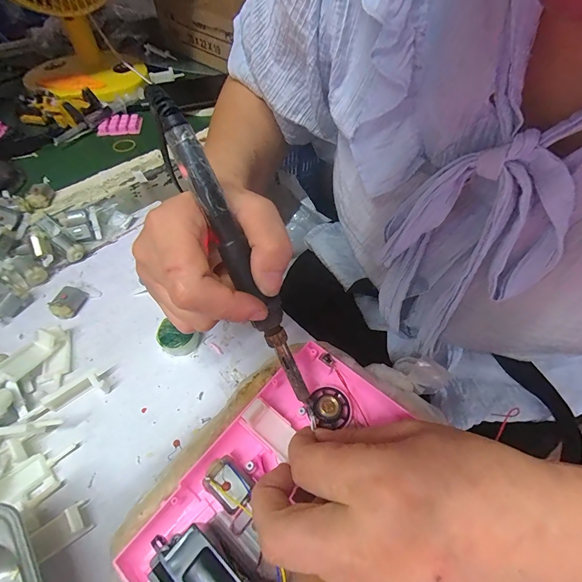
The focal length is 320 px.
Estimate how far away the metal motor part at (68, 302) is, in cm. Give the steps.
Opposite edges: (81, 289), (55, 316)
Physical size parallel to the image plane ≈ 3.4 cm
Apparent size = √((81 − 55)² + (316 − 289)²) = 37 px
Distance = focal length × physical size / apparent size = 320 × 3.4 / 37 = 29.4 cm
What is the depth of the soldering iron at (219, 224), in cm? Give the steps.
Opposite edges: (152, 84), (309, 399)
Physical size parallel to the image plane ≈ 18.8 cm
Apparent size = √((309 − 152)² + (399 − 84)²) = 352 px
Distance = focal length × physical size / apparent size = 320 × 18.8 / 352 = 17.1 cm
